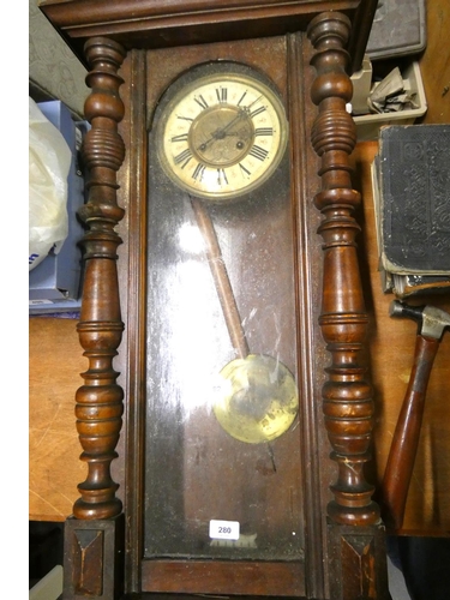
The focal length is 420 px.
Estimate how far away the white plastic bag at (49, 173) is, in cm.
72.9
